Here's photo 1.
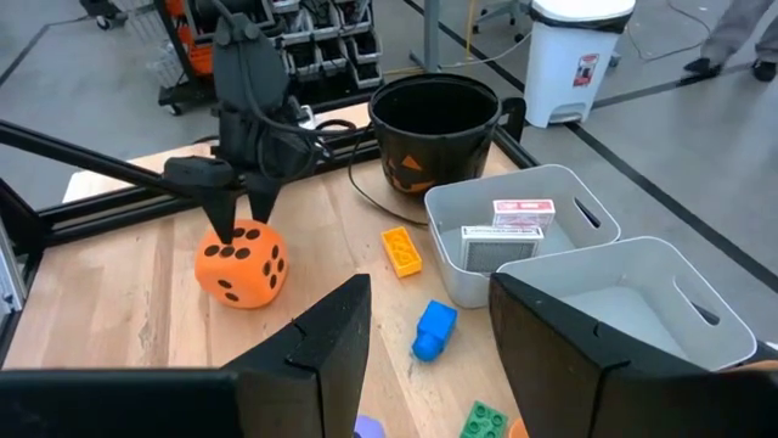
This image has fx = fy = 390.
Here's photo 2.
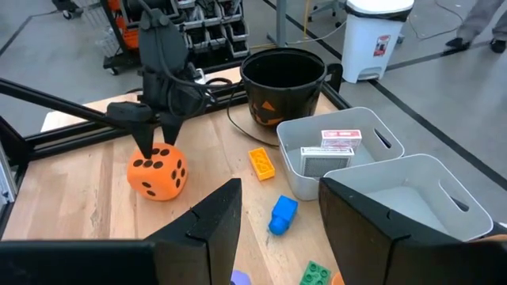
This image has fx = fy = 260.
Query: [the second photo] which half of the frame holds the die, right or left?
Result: left
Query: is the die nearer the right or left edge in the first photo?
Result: left
